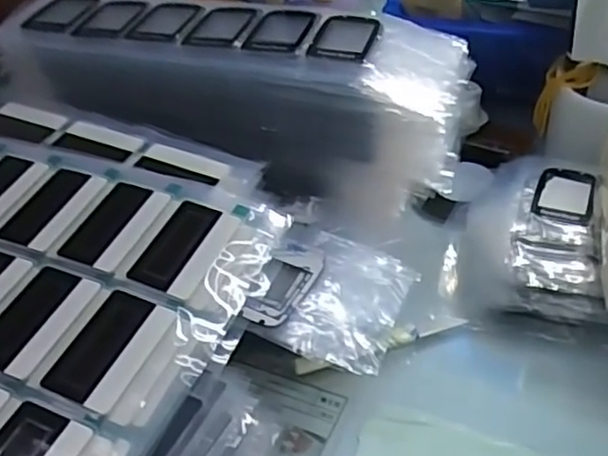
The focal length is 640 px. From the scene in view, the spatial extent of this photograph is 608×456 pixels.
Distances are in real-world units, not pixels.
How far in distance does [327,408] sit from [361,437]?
0.087ft

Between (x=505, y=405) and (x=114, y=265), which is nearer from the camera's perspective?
(x=114, y=265)

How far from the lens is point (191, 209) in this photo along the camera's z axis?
1.104 feet

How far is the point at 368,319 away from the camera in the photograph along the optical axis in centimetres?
34.8

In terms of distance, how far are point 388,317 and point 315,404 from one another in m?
0.07

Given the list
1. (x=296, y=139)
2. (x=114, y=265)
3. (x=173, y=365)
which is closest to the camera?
(x=173, y=365)

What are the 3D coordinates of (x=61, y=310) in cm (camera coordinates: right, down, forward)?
(-11.0, 3.8, 29.6)

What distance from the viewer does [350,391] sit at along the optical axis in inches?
14.72

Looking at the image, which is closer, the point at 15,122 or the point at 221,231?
the point at 221,231

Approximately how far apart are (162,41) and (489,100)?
0.926 ft

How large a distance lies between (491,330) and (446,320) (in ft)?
0.09

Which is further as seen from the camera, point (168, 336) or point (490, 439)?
point (490, 439)

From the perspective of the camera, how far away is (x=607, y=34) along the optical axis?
1.333 ft

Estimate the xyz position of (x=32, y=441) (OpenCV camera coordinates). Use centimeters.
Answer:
(-10.5, 8.3, 25.1)

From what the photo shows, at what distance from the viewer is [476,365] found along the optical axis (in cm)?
37.5

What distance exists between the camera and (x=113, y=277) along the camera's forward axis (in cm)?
31.0

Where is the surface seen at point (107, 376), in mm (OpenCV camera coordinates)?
(-82, 62, 270)

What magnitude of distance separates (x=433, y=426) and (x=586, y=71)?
26.6 centimetres

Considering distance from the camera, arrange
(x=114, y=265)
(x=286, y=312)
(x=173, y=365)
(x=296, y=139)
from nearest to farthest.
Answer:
(x=173, y=365) < (x=114, y=265) < (x=286, y=312) < (x=296, y=139)

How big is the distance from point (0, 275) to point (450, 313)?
25.0 cm

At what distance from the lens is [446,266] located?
400mm

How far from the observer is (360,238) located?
40.3 cm

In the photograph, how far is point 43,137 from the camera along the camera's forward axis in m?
0.41
